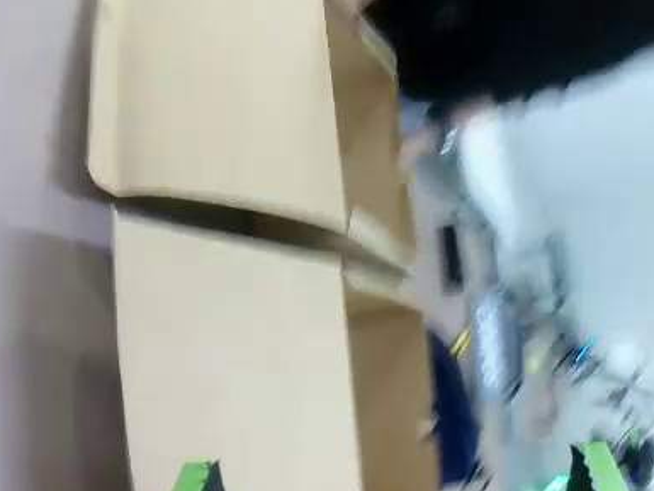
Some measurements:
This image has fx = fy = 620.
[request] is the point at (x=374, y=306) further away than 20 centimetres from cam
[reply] yes
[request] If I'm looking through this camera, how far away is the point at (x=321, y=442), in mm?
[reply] about 370 millimetres
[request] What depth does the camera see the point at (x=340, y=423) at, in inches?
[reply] about 15.5 inches
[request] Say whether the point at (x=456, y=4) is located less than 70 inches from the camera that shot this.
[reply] yes
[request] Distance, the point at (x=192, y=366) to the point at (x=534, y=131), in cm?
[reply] about 335.5 centimetres
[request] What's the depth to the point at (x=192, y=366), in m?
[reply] about 0.297 metres
